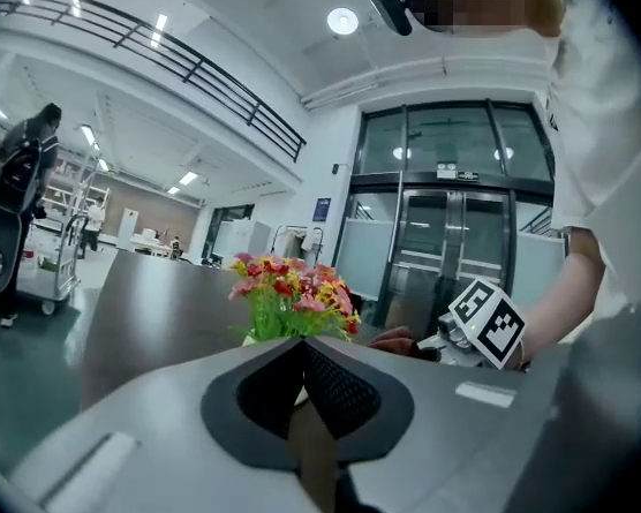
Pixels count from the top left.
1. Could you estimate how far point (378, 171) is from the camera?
3.14 meters
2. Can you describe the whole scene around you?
I'm in a tall, white-walled indoor space with an upper level, glass double doors and ceiling lights. Red, pink and yellow flowers stand ahead of my dark gripper, and a person in a white top is close by on the right, near a cube with black-and-white markers. On the left, another person stands by a wheeled cart, with more of the room visible behind.
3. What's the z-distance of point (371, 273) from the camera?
2.82 meters
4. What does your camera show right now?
My camera shows a bunch of colourful flowers just beyond my gripper, in a large bright indoor space with glass doors and a few people around.
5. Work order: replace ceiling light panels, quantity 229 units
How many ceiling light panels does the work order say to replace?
The work order says to replace 229 units.
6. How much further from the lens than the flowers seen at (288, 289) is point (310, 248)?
2.65 meters
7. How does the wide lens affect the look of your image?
It bends straight lines, fisheye-style.
